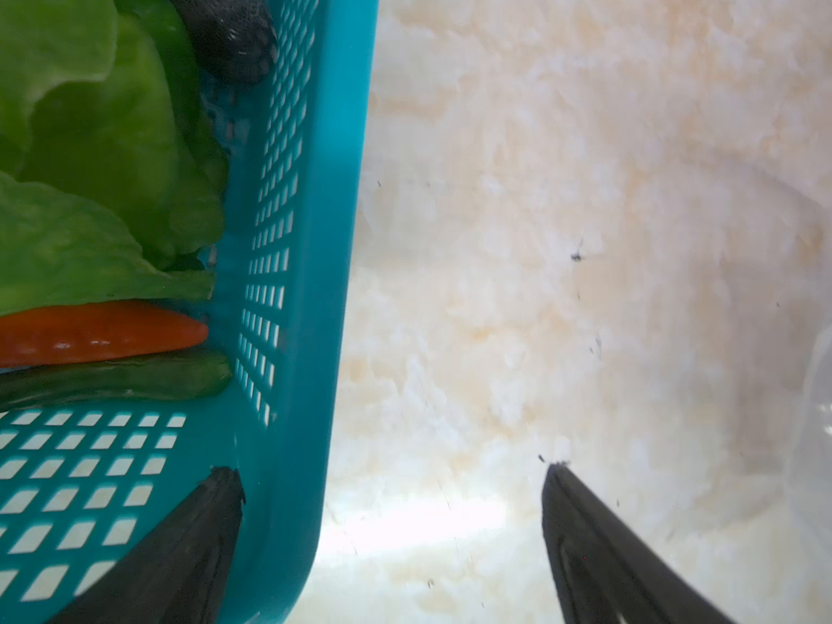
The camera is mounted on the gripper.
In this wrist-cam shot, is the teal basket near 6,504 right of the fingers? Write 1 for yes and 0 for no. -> 0
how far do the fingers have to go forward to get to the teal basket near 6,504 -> 13 millimetres along the approach axis.
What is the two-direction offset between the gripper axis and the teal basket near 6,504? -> Move 118 millimetres left and 21 millimetres down.
